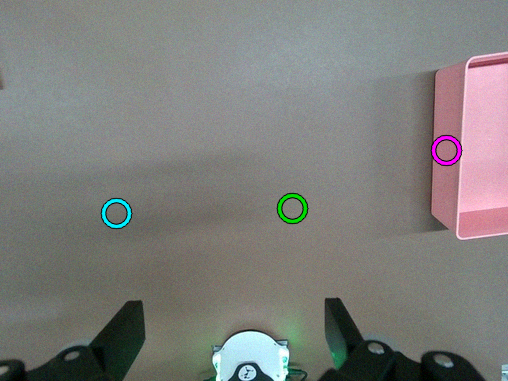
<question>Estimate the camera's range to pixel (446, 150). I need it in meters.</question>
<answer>0.575 meters</answer>
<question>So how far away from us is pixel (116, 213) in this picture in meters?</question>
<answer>0.654 meters</answer>
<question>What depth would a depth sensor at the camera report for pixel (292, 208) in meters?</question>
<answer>0.656 meters</answer>
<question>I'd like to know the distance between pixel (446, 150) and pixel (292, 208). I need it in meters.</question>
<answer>0.314 meters</answer>
